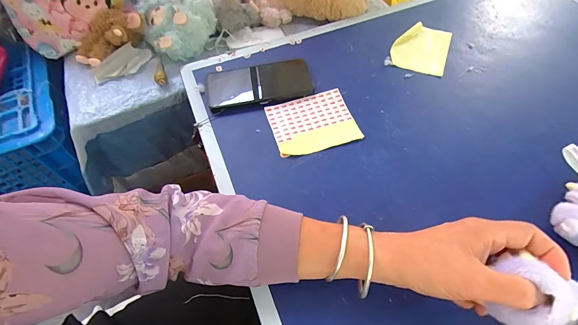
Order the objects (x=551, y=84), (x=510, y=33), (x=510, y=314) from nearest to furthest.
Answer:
(x=510, y=314) → (x=551, y=84) → (x=510, y=33)

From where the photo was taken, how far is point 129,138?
542 mm

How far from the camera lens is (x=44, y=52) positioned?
0.549 m

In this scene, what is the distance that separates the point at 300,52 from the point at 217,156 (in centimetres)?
24.5

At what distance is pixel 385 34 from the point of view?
0.542 metres

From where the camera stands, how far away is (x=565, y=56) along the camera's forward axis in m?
0.510

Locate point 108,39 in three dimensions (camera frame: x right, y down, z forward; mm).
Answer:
(-314, -215, 526)

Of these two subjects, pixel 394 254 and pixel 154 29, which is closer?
pixel 394 254

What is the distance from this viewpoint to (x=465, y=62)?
0.509 meters

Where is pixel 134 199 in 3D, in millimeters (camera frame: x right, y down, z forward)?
(-150, 36, 294)

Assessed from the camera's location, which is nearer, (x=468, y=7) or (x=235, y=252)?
(x=235, y=252)

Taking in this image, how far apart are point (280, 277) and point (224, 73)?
339mm

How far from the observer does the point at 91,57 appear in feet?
1.707

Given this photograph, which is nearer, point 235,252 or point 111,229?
point 111,229

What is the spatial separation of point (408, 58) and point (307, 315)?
1.407ft

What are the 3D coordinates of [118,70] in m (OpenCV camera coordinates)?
(-0.305, -0.165, 0.542)

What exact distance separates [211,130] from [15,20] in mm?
406

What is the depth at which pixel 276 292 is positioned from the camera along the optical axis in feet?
1.022

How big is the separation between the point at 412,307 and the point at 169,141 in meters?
0.494

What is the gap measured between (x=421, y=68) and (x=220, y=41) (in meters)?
0.374

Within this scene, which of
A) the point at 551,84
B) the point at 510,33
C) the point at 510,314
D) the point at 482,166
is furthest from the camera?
the point at 510,33

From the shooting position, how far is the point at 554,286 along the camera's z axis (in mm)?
221

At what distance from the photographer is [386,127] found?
1.458 feet
